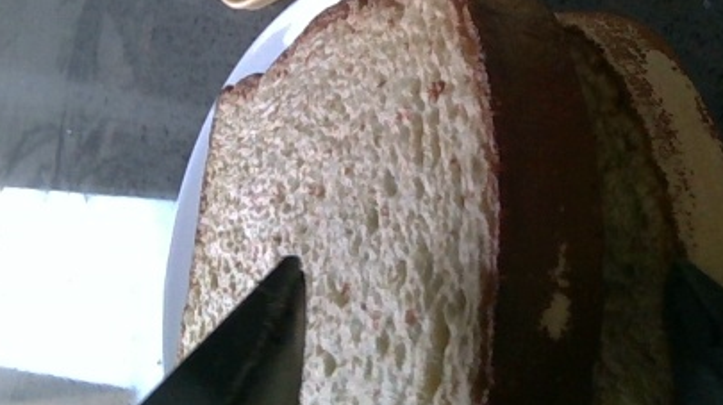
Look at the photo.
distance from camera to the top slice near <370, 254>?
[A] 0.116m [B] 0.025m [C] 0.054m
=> A
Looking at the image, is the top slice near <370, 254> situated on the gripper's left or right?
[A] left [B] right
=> A
